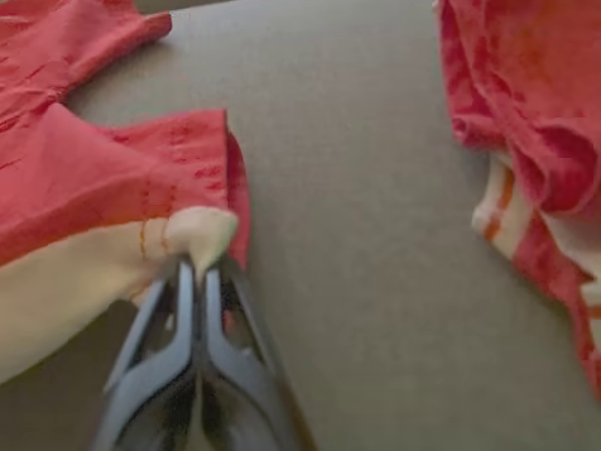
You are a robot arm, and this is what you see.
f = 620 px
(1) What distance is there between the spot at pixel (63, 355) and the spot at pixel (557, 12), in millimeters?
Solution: Roughly 214 millimetres.
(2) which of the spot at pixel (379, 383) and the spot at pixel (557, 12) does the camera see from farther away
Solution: The spot at pixel (557, 12).
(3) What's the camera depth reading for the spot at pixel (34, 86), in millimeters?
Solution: Roughly 273 millimetres.
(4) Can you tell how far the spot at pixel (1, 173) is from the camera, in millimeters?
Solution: Roughly 212 millimetres.
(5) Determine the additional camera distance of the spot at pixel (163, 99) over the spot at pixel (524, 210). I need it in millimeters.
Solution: Roughly 75 millimetres.
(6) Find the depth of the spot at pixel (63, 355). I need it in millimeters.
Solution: Roughly 185 millimetres.
